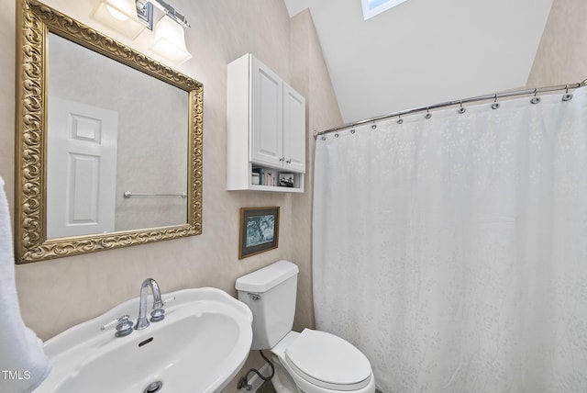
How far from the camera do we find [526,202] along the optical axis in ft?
3.48

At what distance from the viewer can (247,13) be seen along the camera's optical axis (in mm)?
1363

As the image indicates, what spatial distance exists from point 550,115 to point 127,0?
1.82 meters

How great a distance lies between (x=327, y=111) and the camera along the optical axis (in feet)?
6.20

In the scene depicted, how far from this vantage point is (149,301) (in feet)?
2.82

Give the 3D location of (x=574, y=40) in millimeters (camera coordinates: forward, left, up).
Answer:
(1103, -1431, 792)

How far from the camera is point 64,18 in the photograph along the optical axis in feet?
2.22

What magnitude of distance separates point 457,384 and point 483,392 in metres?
0.11

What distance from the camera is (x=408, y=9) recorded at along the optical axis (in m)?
1.49

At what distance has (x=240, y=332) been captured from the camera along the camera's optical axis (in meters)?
0.82

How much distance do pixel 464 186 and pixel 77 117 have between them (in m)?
1.72

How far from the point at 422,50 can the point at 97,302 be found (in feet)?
7.63

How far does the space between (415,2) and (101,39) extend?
1818 mm

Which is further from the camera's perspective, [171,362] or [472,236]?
[472,236]

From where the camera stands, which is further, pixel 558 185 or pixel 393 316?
pixel 393 316

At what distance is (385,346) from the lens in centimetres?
138

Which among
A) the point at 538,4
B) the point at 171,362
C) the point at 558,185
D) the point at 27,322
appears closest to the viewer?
the point at 27,322

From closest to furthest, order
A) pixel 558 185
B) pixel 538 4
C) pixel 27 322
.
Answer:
pixel 27 322
pixel 558 185
pixel 538 4

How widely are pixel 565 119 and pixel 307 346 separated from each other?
1670 millimetres

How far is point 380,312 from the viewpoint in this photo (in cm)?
139

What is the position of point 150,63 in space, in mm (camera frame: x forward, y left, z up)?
(882, 581, 540)

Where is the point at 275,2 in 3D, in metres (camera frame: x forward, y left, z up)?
(1.63, 0.13, 1.46)

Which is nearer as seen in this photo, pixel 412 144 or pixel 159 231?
pixel 159 231
